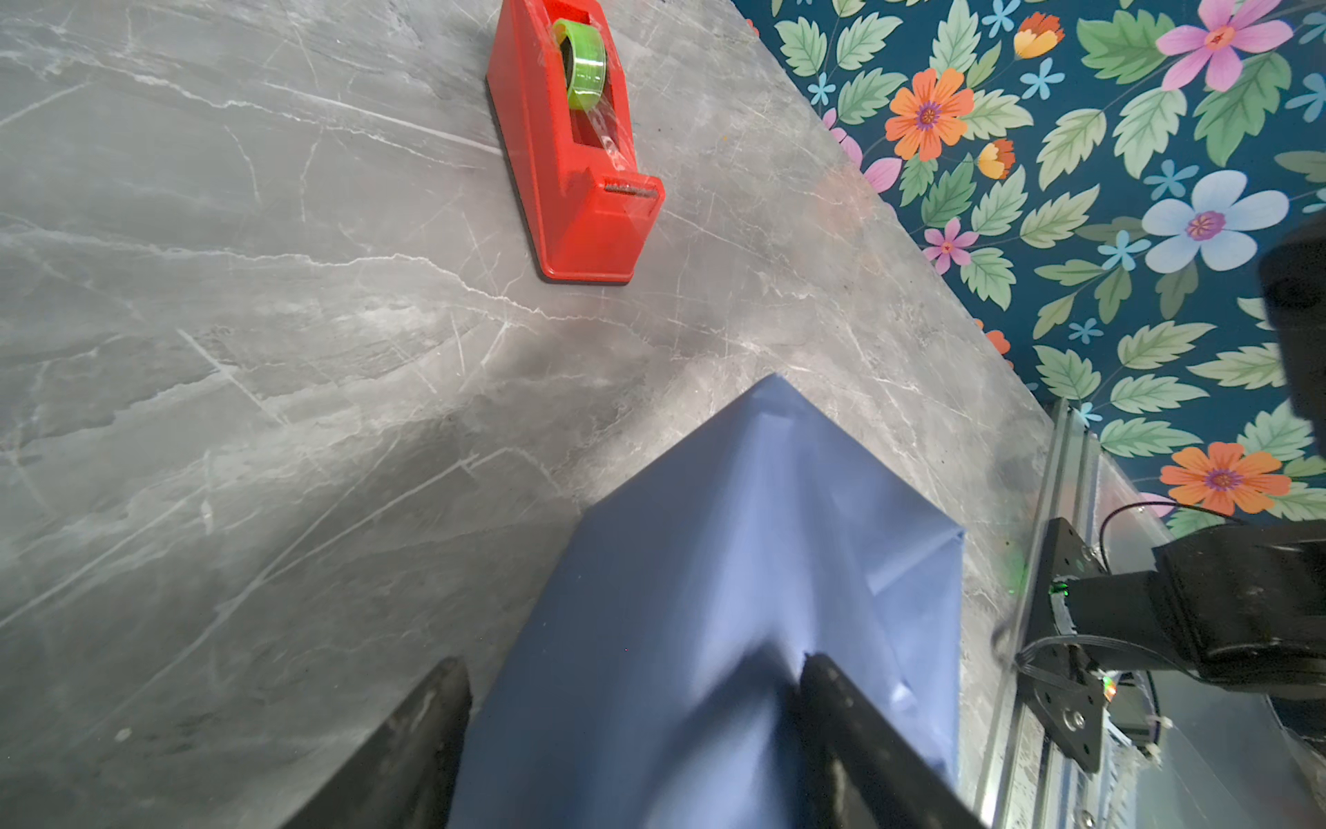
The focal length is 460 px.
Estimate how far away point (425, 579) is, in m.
0.188
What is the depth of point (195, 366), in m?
0.178
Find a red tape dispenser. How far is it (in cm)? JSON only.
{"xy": [591, 205], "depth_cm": 23.2}
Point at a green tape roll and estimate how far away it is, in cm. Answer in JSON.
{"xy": [577, 39], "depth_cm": 24.7}
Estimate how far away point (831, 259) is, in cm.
44.5
